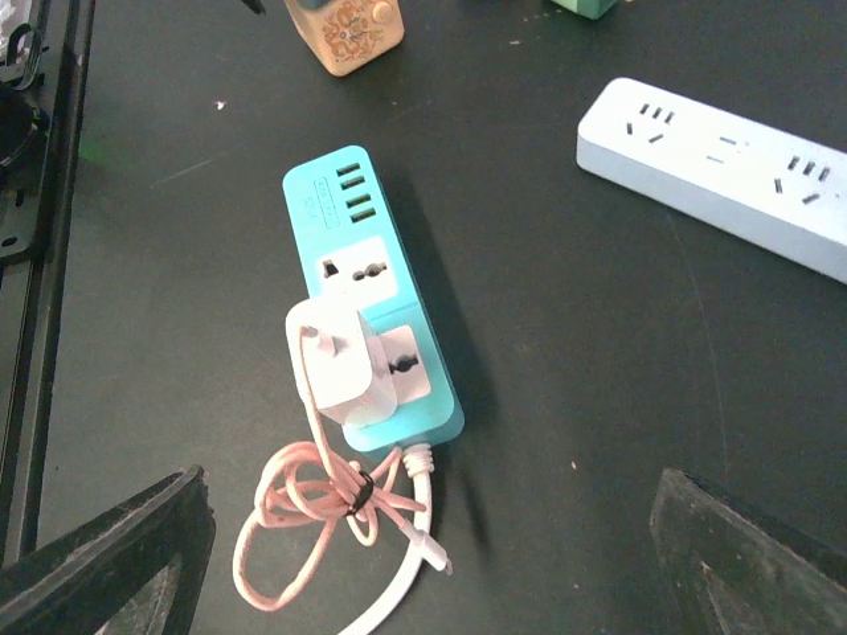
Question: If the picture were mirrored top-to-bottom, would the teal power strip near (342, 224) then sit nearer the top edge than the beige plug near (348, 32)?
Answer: yes

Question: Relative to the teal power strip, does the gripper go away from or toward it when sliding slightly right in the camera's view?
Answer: away from

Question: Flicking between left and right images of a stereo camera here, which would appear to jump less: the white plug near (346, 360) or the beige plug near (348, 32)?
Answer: the beige plug

